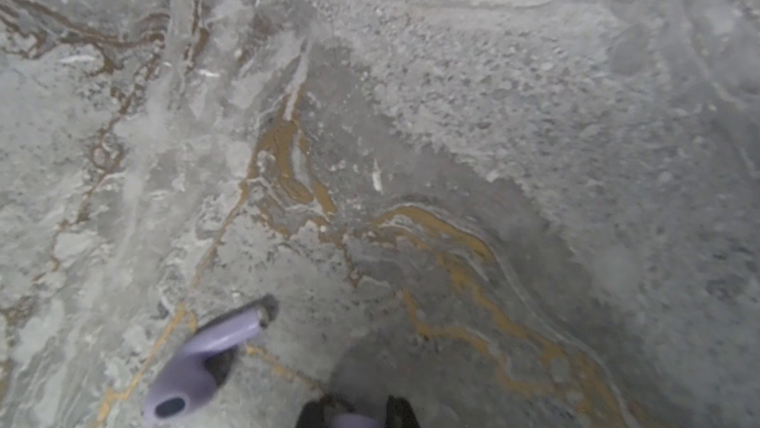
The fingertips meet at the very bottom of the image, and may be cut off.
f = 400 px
1. In which lateral direction, left or right, does the lavender earbud near column 183, row 388 sit relative to the gripper?
That's left.
2. How far above or below the gripper's pointing line does the lavender earbud near column 183, row 388 sit in the in-hand camera?
0.9 cm up.
